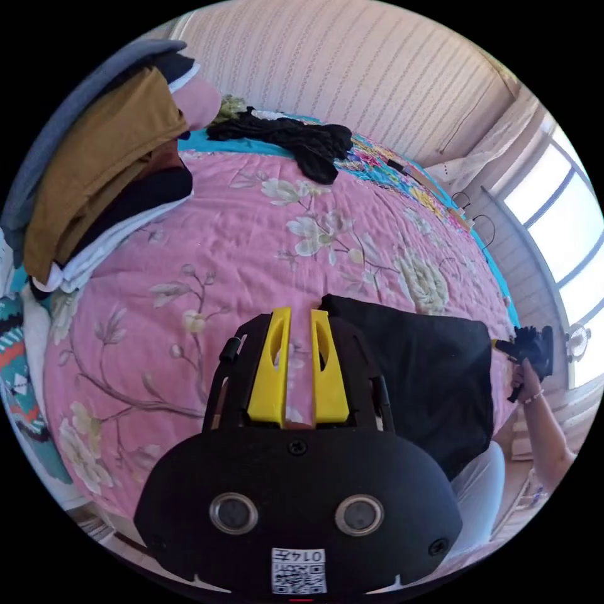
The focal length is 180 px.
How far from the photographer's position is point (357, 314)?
25.8 centimetres

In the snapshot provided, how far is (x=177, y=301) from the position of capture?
0.604 feet

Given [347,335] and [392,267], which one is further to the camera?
[392,267]

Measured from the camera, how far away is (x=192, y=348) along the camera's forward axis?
0.170 meters

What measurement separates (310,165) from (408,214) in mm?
343

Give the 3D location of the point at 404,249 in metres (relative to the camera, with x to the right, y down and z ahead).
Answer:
(0.250, -0.145, 0.381)

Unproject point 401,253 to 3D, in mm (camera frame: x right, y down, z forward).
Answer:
(233, -129, 370)

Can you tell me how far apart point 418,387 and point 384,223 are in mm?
378

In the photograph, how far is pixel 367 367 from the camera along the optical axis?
0.079 meters

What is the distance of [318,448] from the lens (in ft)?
0.148

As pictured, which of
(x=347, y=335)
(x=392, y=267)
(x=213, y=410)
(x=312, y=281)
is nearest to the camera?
(x=213, y=410)

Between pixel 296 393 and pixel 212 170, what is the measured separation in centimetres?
48.5

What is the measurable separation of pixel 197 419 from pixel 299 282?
0.708 feet

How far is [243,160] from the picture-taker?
1.197 ft

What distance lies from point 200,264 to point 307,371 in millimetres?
197

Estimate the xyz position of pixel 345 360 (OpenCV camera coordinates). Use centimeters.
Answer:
(2.0, 2.5, 8.3)

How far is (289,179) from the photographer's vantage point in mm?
358

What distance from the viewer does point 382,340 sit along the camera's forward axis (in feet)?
0.828

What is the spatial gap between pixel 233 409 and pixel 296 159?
2.013ft

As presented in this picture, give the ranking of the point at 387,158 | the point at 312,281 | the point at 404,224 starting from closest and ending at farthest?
the point at 312,281 → the point at 404,224 → the point at 387,158

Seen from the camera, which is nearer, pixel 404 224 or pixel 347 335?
pixel 347 335

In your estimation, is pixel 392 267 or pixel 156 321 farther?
pixel 392 267

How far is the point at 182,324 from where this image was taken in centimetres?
17.6
